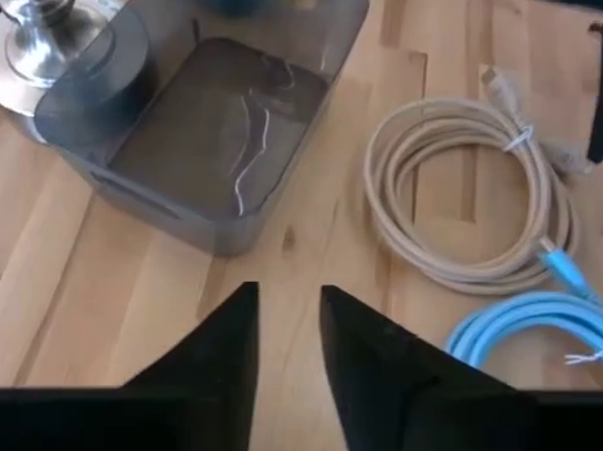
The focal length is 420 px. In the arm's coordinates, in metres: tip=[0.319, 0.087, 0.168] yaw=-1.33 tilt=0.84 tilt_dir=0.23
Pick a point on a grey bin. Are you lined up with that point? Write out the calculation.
Grey bin: at (210, 135)
Going straight down, the gripper lands at: (268, 387)
Gap right in the picture ≈ -0.042 m
Gap up in the picture ≈ 0.181 m
Picture right, in the arm's axes = (cos(yaw), sin(yaw)) = (cos(-1.33), sin(-1.33)) = (0.238, -0.971)
Picture up, in the arm's axes = (-sin(yaw), cos(yaw)) = (0.971, 0.238)
Move = gap right · picture right + gap up · picture up = -0.042 · (0.238, -0.971) + 0.181 · (0.971, 0.238) = (0.166, 0.084) m
Goal = tip + move = (0.319, 0.087) + (0.166, 0.084) = (0.485, 0.171) m
Length of the move = √(0.166² + 0.084²) = 0.186 m
Lined up (within 0.02 m)? 0.186 ≥ 0.02, so no
